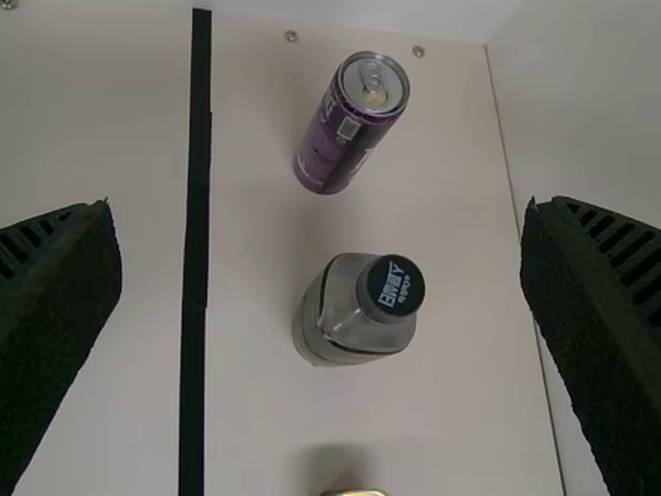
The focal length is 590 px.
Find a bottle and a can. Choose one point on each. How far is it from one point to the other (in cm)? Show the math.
Bottle: at (359, 305), depth: about 35.7 cm
Can: at (367, 95), depth: about 42.0 cm
Difference in the image plane: about 13.6 cm
Depth difference = 42.0 - 35.7 = 6.3 cm
Straight-line distance = sqrt(difference in the image plane^2 + depth difference^2) = sqrt(13.6^2 + 6.3^2) = 15.0 cm
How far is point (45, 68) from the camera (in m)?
0.511
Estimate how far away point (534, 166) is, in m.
0.584
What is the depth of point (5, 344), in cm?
7.0
